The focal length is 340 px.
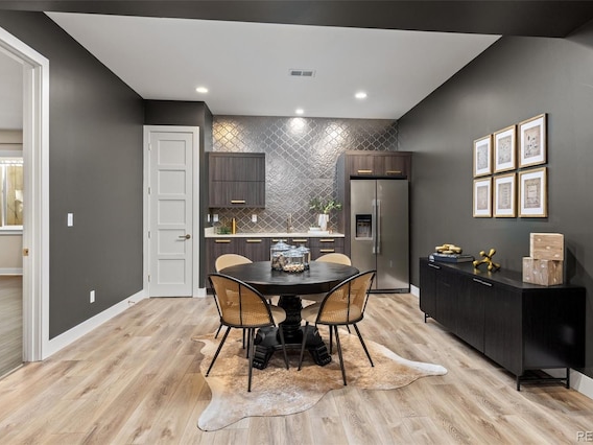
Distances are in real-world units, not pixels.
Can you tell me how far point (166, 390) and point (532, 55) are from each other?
12.8 ft

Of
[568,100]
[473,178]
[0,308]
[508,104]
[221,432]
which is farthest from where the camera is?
[0,308]

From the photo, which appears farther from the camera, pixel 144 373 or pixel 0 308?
pixel 0 308

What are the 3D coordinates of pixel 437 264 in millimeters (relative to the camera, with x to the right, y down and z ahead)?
(1471, 438, 3504)

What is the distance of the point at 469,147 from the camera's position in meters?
3.79

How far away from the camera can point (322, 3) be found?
2.14 metres

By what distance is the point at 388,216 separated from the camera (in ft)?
17.2

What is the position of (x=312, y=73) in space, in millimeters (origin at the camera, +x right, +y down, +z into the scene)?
(196, -1758, 4050)

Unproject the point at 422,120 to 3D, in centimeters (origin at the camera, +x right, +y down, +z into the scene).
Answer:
(188, -152, 503)

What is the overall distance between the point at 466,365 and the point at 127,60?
453 centimetres

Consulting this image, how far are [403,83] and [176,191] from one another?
3.52 metres

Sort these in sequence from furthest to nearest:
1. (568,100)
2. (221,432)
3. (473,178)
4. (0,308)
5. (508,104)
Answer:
(0,308) → (473,178) → (508,104) → (568,100) → (221,432)

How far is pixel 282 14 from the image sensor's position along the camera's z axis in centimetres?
226

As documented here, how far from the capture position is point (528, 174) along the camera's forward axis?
2828mm

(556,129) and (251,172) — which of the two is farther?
(251,172)

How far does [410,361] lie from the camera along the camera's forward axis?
9.32 feet

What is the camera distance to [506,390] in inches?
93.7

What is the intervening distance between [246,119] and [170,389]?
4502 mm

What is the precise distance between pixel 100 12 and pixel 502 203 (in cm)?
353

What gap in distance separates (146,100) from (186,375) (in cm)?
413

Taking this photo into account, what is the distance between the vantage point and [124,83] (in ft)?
14.8

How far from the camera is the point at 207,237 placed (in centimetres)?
524
